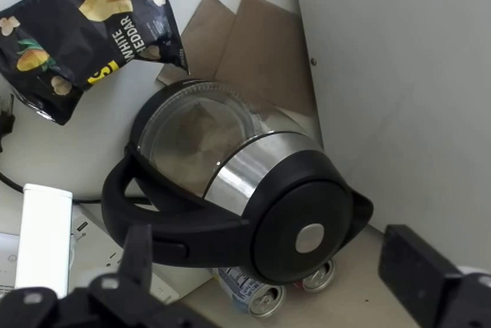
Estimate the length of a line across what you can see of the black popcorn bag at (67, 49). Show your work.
True size: about 15.6 cm
Endpoints: (4, 78), (170, 3)
Size in pixels = sqrt((170 - 4)^2 + (78 - 3)^2) = 182 px
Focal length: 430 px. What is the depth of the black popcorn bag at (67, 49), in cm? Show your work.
Distance from the camera = focal length * true size / size in pixels = 430 * 15.6 / 182 = 36.9 cm
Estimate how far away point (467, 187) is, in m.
0.406
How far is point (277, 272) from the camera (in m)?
0.341
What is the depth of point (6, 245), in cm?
46.1
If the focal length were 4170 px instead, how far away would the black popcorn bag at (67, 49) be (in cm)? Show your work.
Distance from the camera = focal length * true size / size in pixels = 4170 * 15.6 / 182 = 357.4 cm
